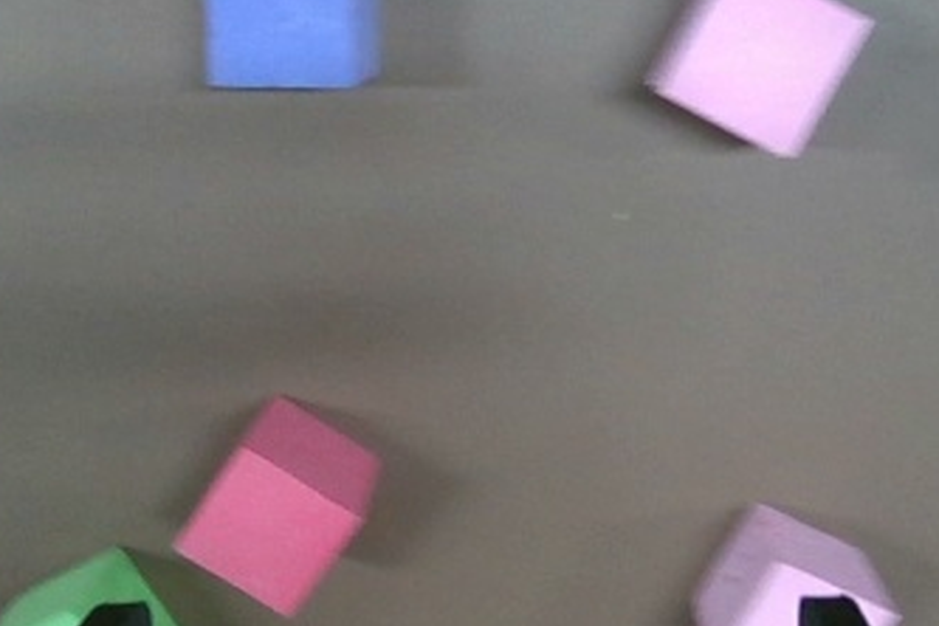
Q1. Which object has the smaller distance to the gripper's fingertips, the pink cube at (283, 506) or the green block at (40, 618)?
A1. pink cube

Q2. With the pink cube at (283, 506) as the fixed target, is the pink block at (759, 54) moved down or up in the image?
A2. down

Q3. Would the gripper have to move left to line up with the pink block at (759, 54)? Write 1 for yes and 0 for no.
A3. 0

